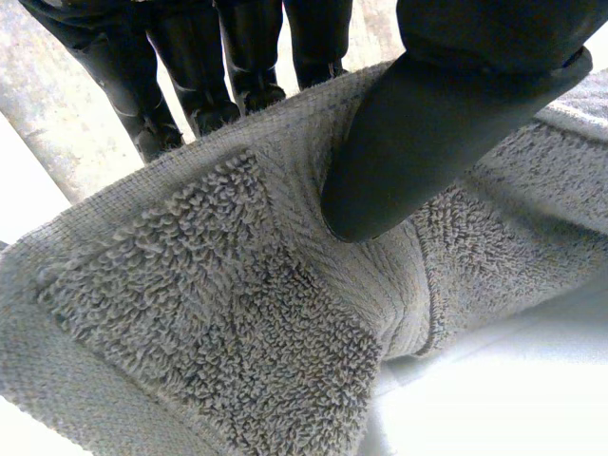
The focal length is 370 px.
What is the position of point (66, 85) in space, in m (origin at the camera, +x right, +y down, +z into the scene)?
(-0.359, -0.221, 0.557)

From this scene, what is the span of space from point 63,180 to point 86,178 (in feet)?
0.117

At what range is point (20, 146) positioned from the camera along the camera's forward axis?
0.553 metres

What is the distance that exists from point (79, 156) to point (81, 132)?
0.132 feet

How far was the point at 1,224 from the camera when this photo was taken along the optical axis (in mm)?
439

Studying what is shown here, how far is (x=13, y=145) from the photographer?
1.763 feet

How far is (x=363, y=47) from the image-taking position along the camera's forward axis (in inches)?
25.43

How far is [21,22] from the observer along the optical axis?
51.1 centimetres

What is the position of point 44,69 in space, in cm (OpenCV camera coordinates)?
(-38.2, -23.7, 54.1)

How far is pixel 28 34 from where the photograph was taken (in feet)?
1.701

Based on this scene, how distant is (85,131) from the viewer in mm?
593

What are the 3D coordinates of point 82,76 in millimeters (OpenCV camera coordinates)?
(-336, -233, 557)

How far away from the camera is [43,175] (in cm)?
57.9

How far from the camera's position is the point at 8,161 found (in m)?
0.506
